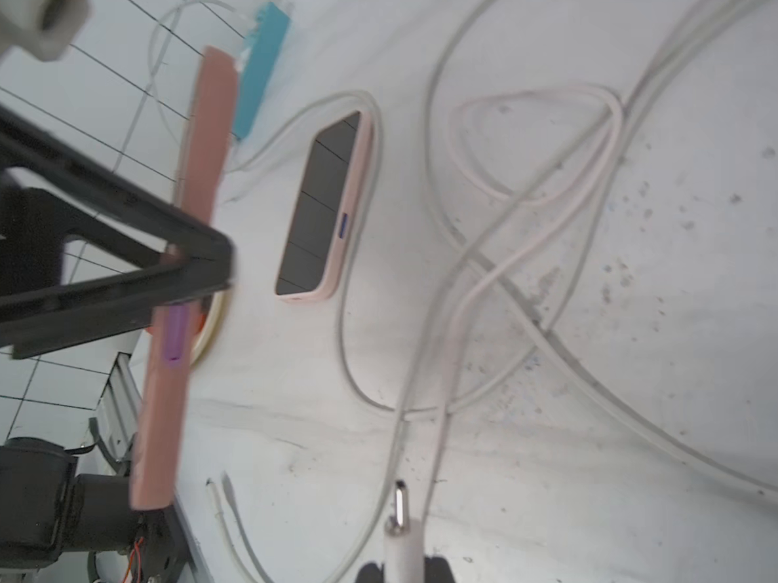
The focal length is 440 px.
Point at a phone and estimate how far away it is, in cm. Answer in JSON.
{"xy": [322, 221], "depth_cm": 34.8}
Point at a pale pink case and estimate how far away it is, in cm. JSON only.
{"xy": [357, 169], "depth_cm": 33.9}
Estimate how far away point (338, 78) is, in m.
0.423
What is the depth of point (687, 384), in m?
0.162
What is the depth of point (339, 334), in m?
0.310
